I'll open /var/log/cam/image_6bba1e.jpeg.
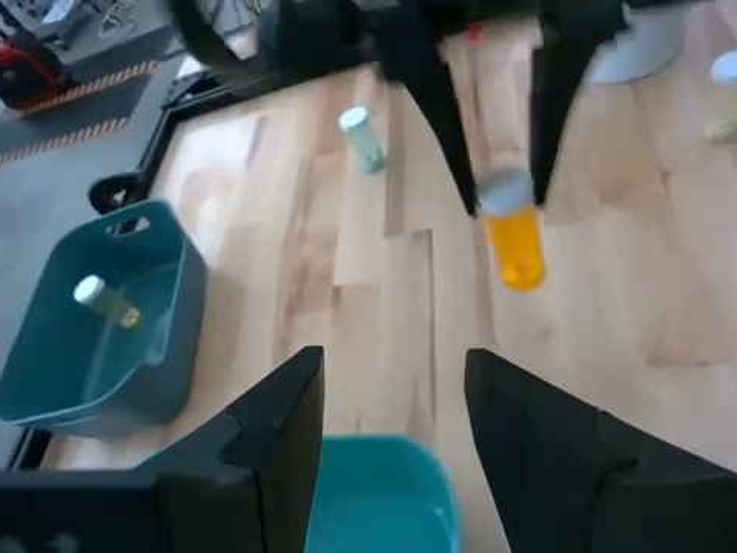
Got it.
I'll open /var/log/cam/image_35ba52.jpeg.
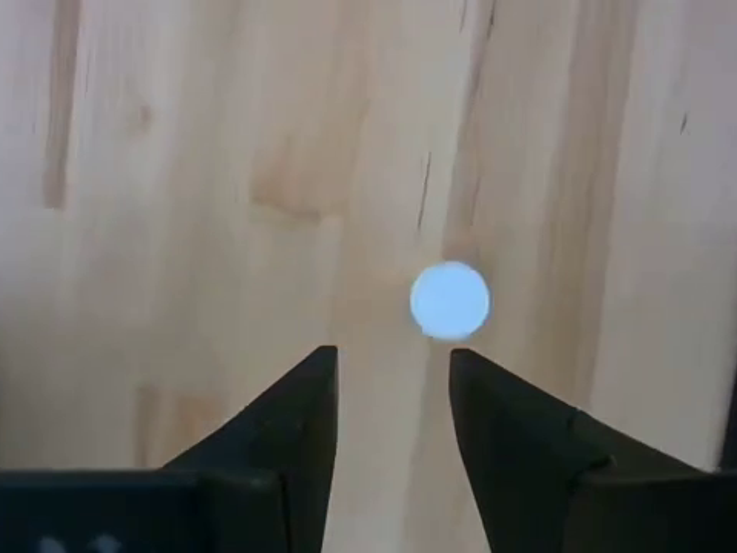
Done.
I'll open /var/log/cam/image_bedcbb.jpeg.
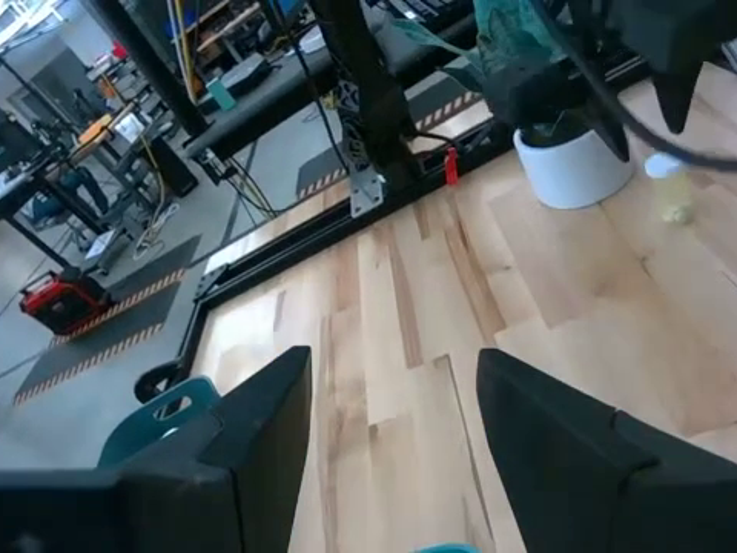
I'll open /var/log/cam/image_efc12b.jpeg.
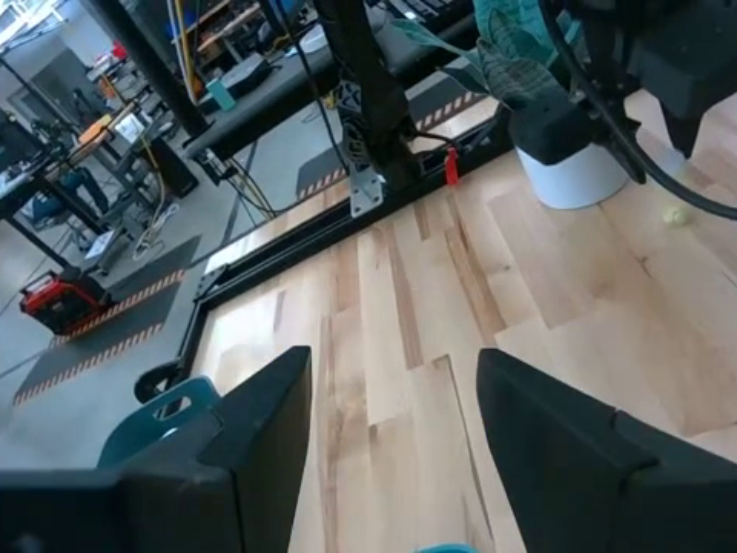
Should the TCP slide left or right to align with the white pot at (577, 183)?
right

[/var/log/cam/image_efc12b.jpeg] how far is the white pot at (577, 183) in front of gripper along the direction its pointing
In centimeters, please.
37.6 cm

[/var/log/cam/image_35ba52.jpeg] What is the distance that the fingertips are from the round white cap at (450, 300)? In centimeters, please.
6.5 cm

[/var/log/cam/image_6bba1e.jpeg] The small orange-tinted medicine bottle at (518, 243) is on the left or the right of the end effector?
right

